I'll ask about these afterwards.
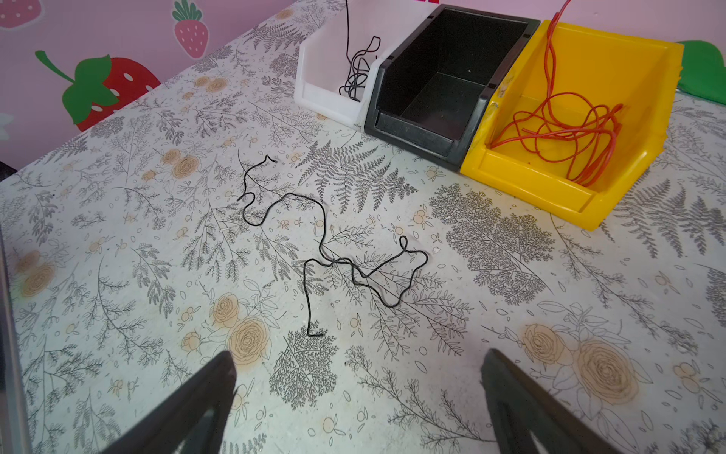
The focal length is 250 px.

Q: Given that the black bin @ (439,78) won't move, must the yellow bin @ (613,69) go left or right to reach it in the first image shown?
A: left
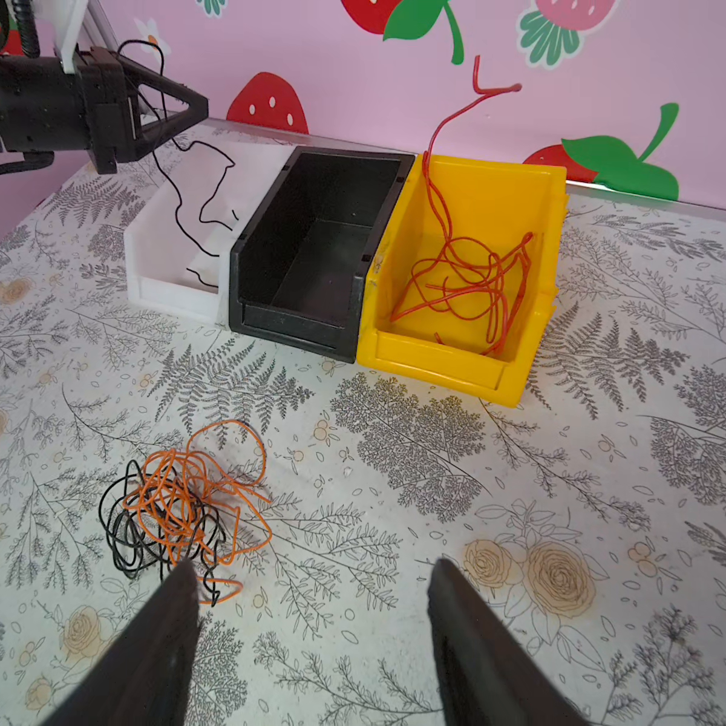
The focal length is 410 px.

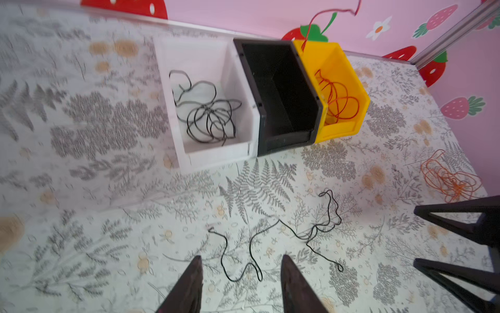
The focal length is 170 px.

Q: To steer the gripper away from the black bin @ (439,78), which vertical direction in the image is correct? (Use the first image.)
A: down
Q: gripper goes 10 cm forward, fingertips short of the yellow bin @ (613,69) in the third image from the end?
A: Yep.
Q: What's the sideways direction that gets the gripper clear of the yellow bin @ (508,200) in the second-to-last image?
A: left
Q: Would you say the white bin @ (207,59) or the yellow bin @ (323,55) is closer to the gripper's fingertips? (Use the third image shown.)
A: white bin
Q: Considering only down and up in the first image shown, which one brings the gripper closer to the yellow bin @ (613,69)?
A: up
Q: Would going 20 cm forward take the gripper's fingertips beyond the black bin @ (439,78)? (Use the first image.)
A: Nope.
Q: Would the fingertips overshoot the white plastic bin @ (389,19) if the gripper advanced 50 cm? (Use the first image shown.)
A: Yep.
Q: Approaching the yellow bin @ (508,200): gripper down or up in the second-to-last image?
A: up
